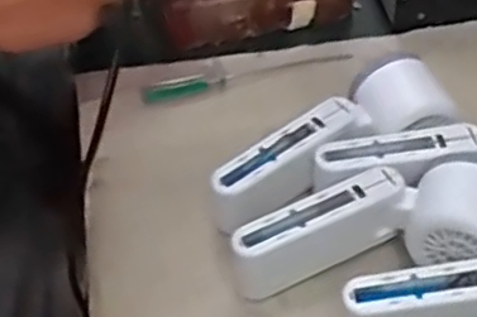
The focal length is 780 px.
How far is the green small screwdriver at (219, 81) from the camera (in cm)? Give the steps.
Opposite edges: (141, 96), (351, 55)
Actual size across the line of sight: about 15.2 cm
Size in pixels = sqrt((351 - 141)^2 + (96 - 55)^2) = 214 px
Depth = focal length * actual size / size in pixels = 780 * 15.2 / 214 = 55.4 cm
